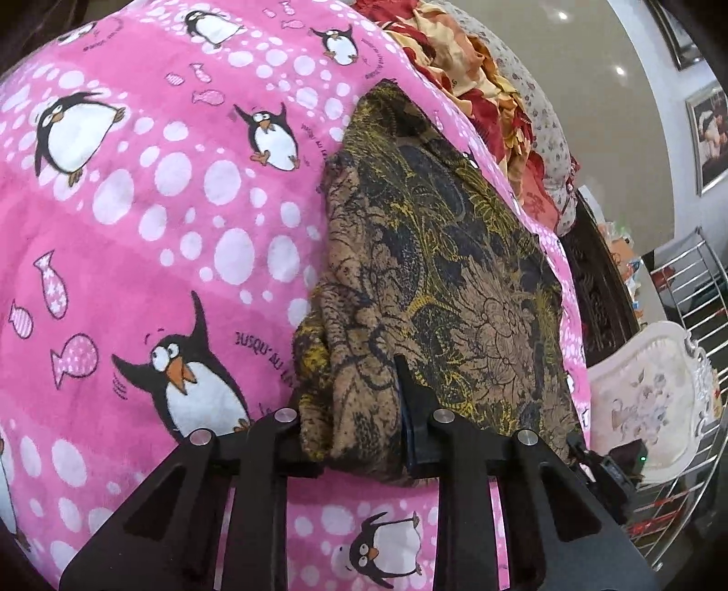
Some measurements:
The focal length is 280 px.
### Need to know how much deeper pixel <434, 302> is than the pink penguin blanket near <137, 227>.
Estimated 9.0 centimetres.

